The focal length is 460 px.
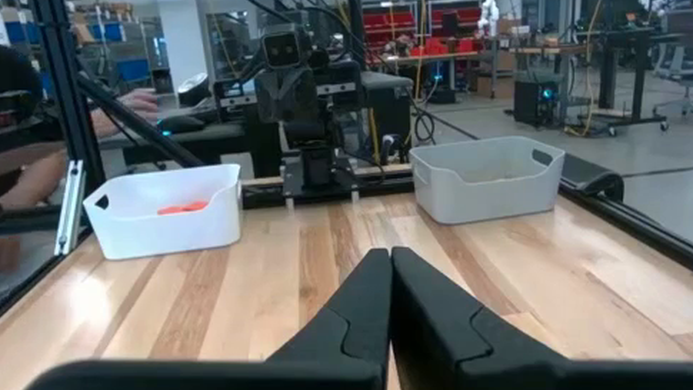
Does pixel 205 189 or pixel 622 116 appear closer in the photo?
pixel 205 189

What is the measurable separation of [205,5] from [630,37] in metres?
3.947

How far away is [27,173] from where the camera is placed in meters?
0.807

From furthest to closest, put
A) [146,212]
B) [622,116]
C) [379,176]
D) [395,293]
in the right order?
[622,116], [379,176], [146,212], [395,293]

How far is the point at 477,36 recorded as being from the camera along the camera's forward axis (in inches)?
187.71

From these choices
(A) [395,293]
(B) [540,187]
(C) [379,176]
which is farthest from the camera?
(C) [379,176]

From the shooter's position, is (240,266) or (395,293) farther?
(240,266)

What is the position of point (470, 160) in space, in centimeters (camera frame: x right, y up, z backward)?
(20.2, 5.6, -75.4)

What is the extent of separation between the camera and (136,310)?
488 mm

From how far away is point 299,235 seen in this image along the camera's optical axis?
64.7cm

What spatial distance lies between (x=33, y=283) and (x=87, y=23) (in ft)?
14.001

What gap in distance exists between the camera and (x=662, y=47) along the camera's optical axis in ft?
14.846

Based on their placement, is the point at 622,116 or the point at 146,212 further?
the point at 622,116

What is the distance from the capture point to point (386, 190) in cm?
78.4

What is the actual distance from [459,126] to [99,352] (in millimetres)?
4443

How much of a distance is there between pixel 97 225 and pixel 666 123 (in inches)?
203.03

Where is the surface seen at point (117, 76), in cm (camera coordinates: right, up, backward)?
(-207.7, 107.8, -419.1)

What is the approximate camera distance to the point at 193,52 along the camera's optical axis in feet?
14.251

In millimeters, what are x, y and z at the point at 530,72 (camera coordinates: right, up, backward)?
(1897, 1264, -4750)

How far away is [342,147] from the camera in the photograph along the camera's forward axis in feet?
2.486

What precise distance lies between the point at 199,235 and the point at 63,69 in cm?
33.1

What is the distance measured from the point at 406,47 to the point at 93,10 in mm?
2926

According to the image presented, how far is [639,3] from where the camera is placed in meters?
4.127
